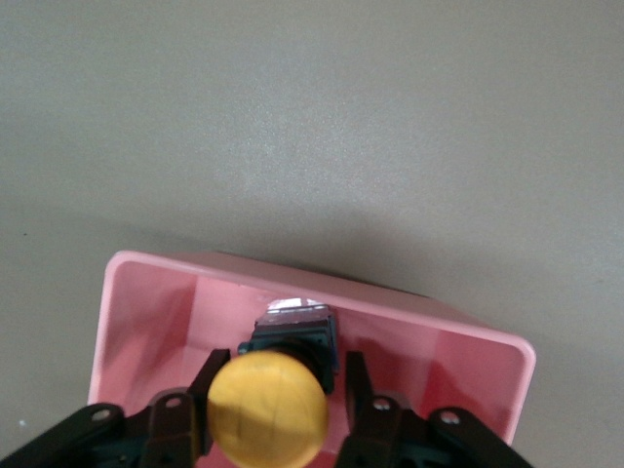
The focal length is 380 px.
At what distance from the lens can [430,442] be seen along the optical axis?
0.105 m

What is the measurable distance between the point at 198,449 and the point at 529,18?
22.7 centimetres

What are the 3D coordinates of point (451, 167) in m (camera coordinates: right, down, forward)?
(0.068, -0.034, 0.186)

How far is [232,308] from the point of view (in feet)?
0.641

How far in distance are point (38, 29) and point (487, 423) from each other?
273 millimetres

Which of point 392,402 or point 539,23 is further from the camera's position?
point 539,23

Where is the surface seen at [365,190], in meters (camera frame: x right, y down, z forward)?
(0.025, -0.023, 0.189)

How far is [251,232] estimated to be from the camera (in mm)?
194

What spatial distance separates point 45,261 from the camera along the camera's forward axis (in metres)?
0.201

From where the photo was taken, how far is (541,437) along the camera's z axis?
0.196 meters

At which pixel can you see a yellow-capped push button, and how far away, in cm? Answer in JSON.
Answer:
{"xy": [267, 407], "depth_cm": 11.3}

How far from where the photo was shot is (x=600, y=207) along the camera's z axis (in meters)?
0.185

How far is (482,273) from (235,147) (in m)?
0.140

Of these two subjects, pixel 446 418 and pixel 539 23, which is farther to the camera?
pixel 539 23

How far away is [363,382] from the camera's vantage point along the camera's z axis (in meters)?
0.130

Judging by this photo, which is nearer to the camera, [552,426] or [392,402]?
[392,402]

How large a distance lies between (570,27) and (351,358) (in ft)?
0.606

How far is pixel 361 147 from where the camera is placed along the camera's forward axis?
0.188 metres
